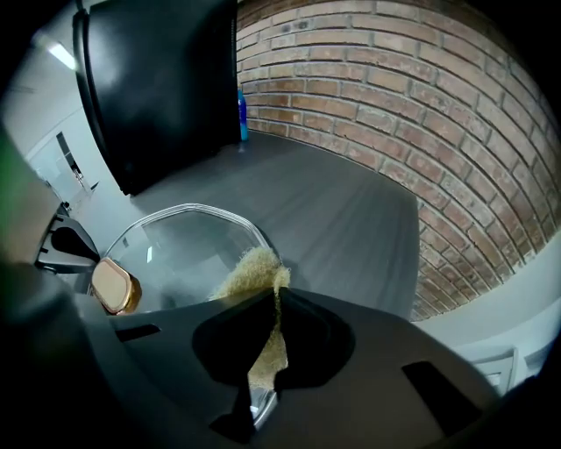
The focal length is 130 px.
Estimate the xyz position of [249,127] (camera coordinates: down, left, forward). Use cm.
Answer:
(-48.2, 16.3, 59.1)

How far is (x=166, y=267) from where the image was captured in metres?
0.13

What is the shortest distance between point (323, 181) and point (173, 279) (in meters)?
0.31

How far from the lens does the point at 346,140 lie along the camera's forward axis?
35.6 centimetres

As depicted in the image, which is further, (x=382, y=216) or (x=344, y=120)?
(x=344, y=120)

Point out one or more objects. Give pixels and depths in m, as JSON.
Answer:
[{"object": "lid", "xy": [184, 245], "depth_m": 0.152}]

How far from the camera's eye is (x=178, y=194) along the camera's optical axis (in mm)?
228

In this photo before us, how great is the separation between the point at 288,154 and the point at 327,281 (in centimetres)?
35.4

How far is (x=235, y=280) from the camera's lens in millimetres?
110

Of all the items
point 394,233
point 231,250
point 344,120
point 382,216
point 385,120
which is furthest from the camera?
point 344,120

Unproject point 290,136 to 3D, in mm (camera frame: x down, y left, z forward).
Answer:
(-341, -39, 480)

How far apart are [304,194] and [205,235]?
17.9 centimetres

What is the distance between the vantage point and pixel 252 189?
0.24 metres

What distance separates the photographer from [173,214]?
0.19m

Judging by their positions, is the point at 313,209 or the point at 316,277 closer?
the point at 316,277

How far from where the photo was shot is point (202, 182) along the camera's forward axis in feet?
0.84

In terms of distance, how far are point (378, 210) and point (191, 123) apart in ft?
1.56

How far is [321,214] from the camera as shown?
0.21 m
